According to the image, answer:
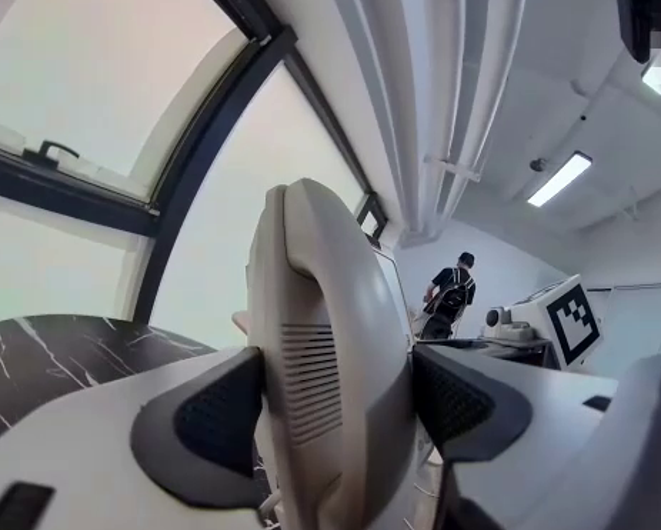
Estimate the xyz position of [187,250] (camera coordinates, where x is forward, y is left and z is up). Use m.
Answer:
(0.847, 0.621, 0.052)

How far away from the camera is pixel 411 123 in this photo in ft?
3.725

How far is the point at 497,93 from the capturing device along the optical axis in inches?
23.29

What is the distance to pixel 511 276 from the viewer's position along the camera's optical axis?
2.936 meters

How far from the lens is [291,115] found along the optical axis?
92.7 cm

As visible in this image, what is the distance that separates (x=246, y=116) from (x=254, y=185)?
1.072 ft

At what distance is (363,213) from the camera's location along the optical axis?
2095 mm

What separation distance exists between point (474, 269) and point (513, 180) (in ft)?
5.142

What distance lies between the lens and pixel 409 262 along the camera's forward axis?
3.553 meters

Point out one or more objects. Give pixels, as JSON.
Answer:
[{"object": "handset", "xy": [367, 322]}]

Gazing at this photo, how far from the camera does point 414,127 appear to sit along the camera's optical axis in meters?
1.158

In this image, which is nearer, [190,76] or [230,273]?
[190,76]

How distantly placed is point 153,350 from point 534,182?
13.462 feet

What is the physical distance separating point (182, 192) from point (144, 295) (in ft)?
1.305

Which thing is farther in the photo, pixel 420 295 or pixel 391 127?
pixel 420 295

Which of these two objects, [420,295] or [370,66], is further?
[420,295]

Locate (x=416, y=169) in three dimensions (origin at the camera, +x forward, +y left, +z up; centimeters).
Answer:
(165.6, -73.6, 81.5)

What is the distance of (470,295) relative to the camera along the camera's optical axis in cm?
204.0
